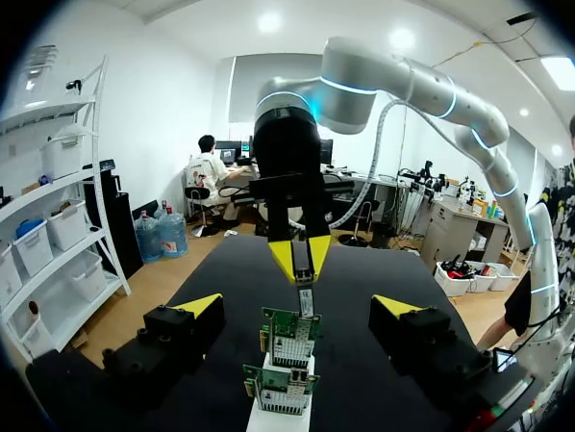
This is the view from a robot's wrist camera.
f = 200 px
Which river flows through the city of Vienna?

The Danube flows through Vienna.

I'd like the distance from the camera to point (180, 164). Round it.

2.4 m

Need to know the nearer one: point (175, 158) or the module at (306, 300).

the module at (306, 300)

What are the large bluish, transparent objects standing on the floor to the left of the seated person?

They are large plastic water bottles.

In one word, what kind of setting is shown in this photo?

Laboratory

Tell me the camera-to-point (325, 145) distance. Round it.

2.5 m

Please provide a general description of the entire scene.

The photo shows a bright indoor workspace in which a white robotic arm holds a small metallic part above green circuit boards on a dark table. Black gripper jaws with yellow tips appear at either side of the foreground. In the background, a person sits at a desk with monitors, and white shelving stands along the left wall.

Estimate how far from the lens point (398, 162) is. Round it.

2.6 m

